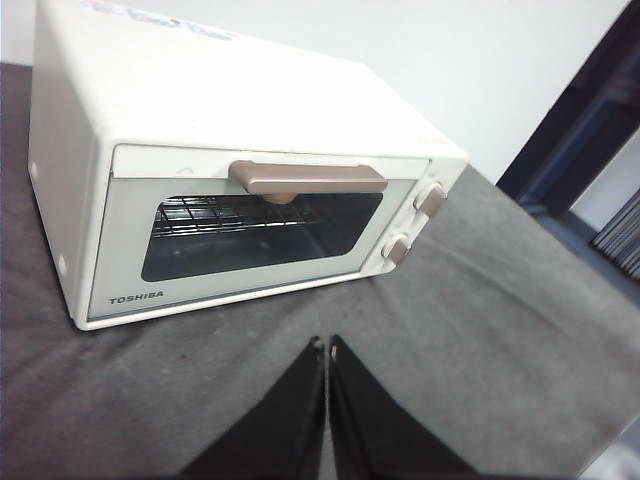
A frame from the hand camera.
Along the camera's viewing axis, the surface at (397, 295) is 59.3 cm out.
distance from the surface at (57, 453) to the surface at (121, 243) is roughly 14.8 cm
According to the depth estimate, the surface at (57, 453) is 30.8 cm from the camera.
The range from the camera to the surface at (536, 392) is 55.9 cm.
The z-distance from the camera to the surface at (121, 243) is 31.5 cm.
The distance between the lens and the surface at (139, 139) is 26.4 cm.
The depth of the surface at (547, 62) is 131.6 cm.
